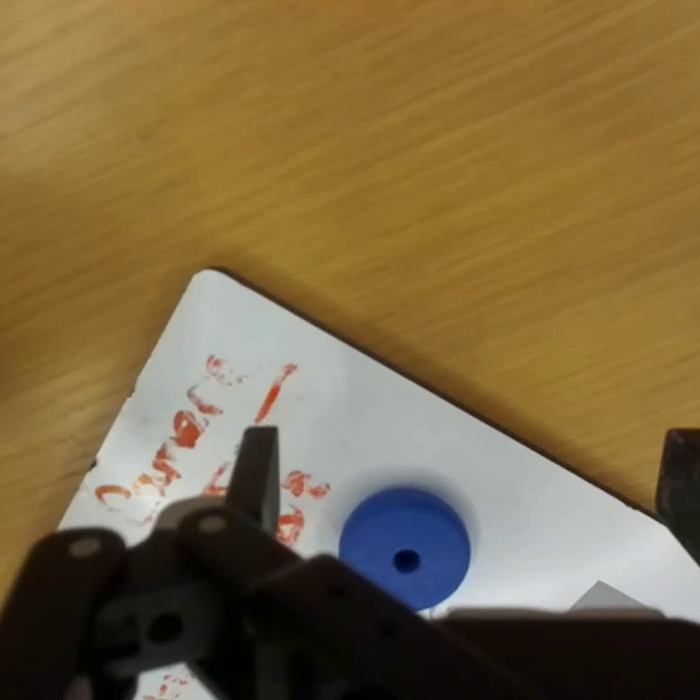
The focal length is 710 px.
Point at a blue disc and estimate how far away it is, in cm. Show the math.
Pixel: (405, 547)
Edges: (357, 507), (463, 578)
Size in pixels = √((463 - 357)² + (578 - 507)²) = 128 px
Actual size ≈ 3.7 cm
Distance = focal length × actual size / size in pixels = 710 × 3.7 / 128 = 20.5 cm
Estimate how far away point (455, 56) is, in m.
0.176
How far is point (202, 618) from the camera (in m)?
0.114
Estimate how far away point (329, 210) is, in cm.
18.9
